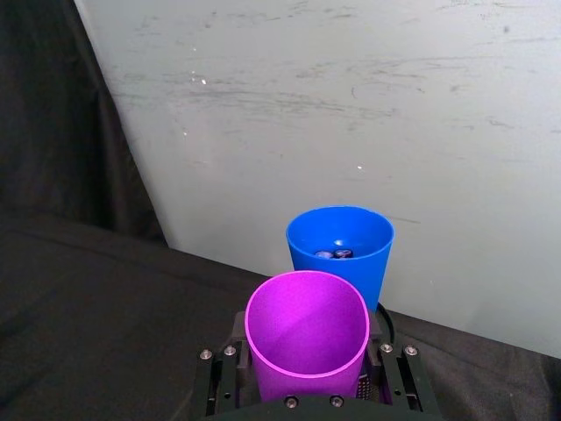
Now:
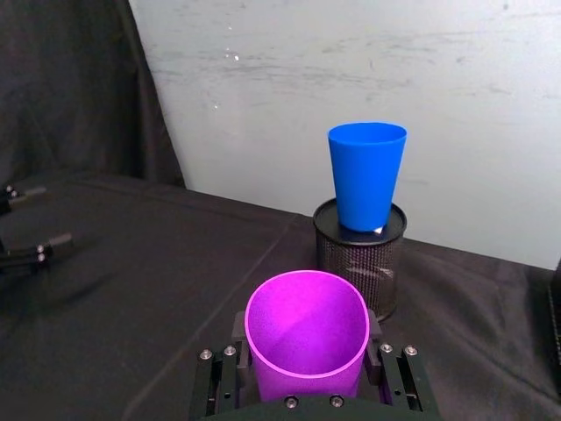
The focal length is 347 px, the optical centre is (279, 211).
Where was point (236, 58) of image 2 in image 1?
[203, 82]
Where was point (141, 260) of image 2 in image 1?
[76, 355]
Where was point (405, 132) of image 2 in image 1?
[392, 234]
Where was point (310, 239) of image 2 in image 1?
hidden
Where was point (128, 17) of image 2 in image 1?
[82, 38]
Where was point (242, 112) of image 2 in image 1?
[213, 140]
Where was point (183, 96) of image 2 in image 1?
[149, 122]
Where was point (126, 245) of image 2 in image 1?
[63, 329]
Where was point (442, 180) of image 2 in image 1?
[436, 218]
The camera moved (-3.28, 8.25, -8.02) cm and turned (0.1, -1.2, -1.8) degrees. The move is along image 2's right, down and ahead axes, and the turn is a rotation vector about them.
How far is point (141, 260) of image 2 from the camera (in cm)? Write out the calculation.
In image 1: (76, 355)
Lens distortion: small
Corrected for the turn = (76, 355) rotated by (-0.1, 1.2, 1.8) degrees = (81, 348)
Disparity in y = 348 - 260 = 88 px
Pixels from centre = 348 - 211 = 137 px
Depth = (focal length * move down - pixels from centre * move ahead) / disparity = (347 * 8.25 - 137 * (-8.02)) / 88 = (2862.75 - (-1098.74)) / 88 = 3961.49 / 88 = 45.0 cm
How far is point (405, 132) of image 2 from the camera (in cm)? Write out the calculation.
In image 1: (392, 234)
Lens distortion: small
Corrected for the turn = (392, 234) rotated by (-0.1, 1.2, 1.8) degrees = (399, 238)
Disparity in y = 238 - 132 = 106 px
Pixels from centre = 238 - 211 = 27 px
Depth = (focal length * move down - pixels from centre * move ahead) / disparity = (347 * 8.25 - 27 * (-8.02)) / 106 = (2862.75 - (-216.54)) / 106 = 3079.29 / 106 = 29.0 cm
